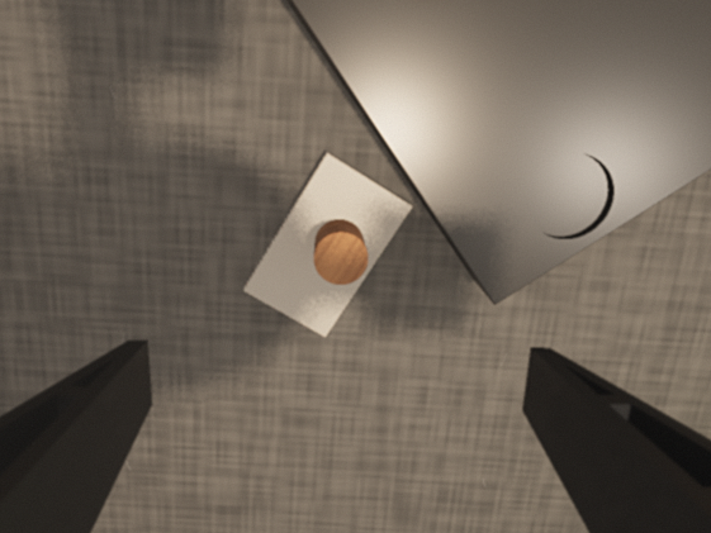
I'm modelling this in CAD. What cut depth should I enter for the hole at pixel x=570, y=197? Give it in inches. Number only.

0.2

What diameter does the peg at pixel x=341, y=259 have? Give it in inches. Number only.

0.9

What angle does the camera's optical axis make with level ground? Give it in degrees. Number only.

73

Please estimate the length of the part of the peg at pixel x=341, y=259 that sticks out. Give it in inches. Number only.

1.1

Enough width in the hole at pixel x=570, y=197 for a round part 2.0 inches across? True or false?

False

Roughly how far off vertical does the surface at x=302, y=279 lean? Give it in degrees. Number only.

90

